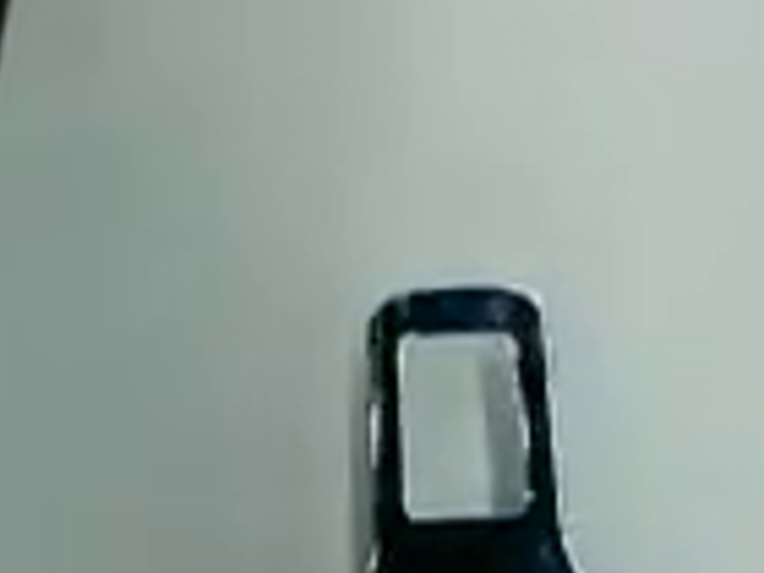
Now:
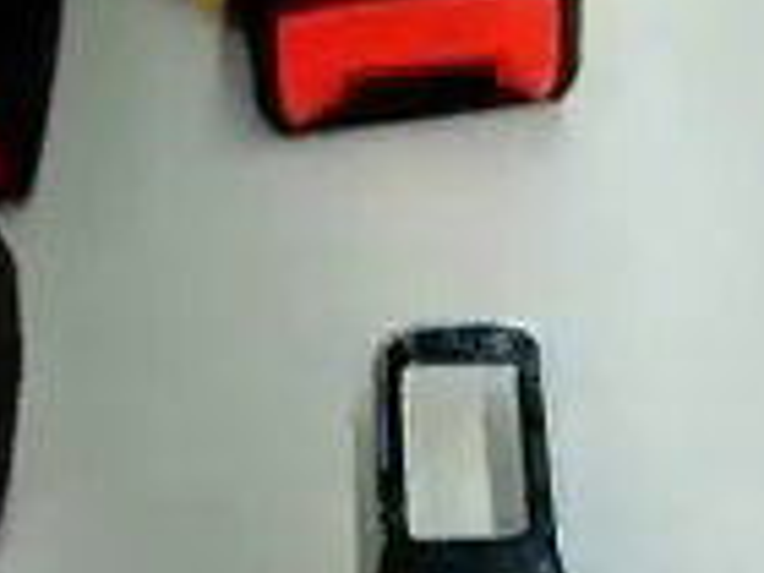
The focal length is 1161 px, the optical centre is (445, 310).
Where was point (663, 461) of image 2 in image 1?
[572, 39]
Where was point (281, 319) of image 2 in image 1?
out of view
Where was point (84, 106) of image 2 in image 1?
out of view
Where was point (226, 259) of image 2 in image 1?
out of view
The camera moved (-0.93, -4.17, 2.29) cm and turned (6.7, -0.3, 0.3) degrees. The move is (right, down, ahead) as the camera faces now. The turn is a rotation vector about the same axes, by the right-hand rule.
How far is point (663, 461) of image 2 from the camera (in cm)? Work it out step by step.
In image 1: (572, 39)
Lens distortion: small
With the camera's turn undone = (572, 39) rotated by (-6.7, 0.3, -0.3) degrees = (575, 178)
Disparity in y = 178 - 461 = -283 px
Pixels from centre = 178 - 310 = -132 px
Depth = (focal length * move down - pixels from centre * move ahead) / disparity = (1161 * (-4.17) - (-132) * 2.29) / (-283) = (-4841.37 - (-302.28)) / (-283) = -4539.09 / (-283) = 16.0 cm
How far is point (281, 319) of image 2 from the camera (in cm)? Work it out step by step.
In image 1: out of view, so can't triangulate
Depth by eye ~ 16.8 cm
